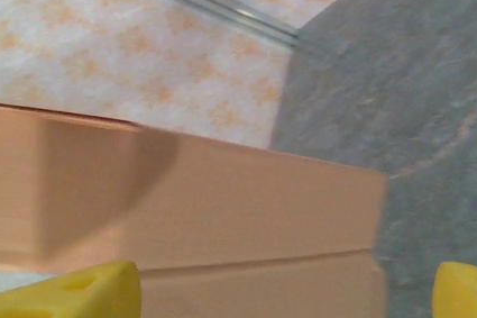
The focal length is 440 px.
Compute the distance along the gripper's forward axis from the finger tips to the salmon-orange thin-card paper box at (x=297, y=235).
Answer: Around 6.9 centimeters.
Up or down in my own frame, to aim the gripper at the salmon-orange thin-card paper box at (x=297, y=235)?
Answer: Down.
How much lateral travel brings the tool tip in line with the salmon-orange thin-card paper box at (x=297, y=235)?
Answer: Right 0.4 centimeters.
